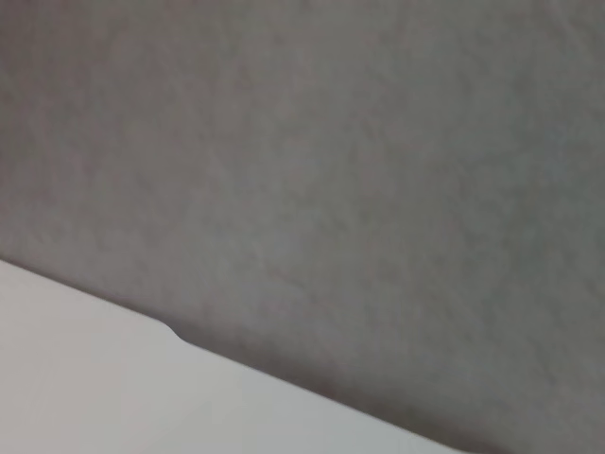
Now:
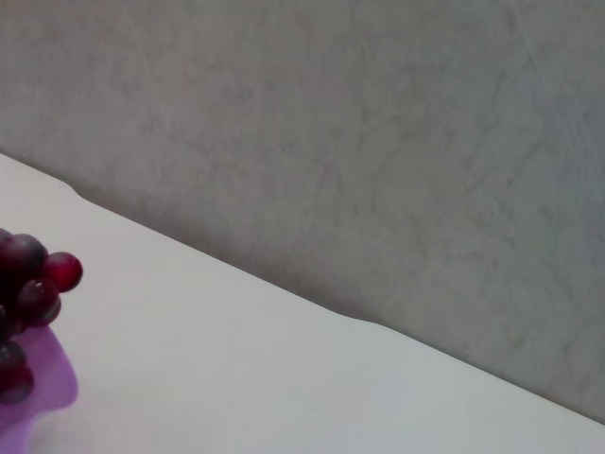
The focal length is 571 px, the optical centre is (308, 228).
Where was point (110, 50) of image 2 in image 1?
[199, 193]
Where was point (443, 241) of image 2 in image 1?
[574, 373]
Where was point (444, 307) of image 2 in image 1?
[582, 443]
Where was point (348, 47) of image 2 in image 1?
[444, 177]
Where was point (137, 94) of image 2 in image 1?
[229, 233]
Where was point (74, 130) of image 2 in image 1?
[168, 271]
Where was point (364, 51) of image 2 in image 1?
[462, 179]
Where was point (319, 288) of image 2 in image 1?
[437, 423]
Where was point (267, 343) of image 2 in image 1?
out of view
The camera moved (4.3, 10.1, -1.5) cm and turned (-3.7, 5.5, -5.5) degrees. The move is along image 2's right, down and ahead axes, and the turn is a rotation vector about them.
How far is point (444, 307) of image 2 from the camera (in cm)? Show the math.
Same point in image 1: (582, 443)
Lens distortion: small
With the camera's turn undone = (582, 443) rotated by (3.7, -5.5, 5.5) degrees = (494, 416)
Disparity in y = 416 − 307 = 109 px
Pixels from centre = 416 − 228 = 188 px
Depth = (focal length × move down − pixels from centre × move ahead) ÷ disparity = (571 × 10.1 − 188 × (-1.5)) ÷ 109 = (5767.1 − (-282)) ÷ 109 = 6049.1 ÷ 109 = 55.5 cm
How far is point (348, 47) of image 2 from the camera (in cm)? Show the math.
Same point in image 1: (444, 177)
Lens distortion: small
With the camera's turn undone = (444, 177) rotated by (3.7, -5.5, 5.5) degrees = (394, 151)
Disparity in y = 151 − 47 = 104 px
Pixels from centre = 151 − 228 = -77 px
Depth = (focal length × move down − pixels from centre × move ahead) ÷ disparity = (571 × 10.1 − (-77) × (-1.5)) ÷ 104 = (5767.1 − 115.5) ÷ 104 = 5651.6 ÷ 104 = 54.3 cm
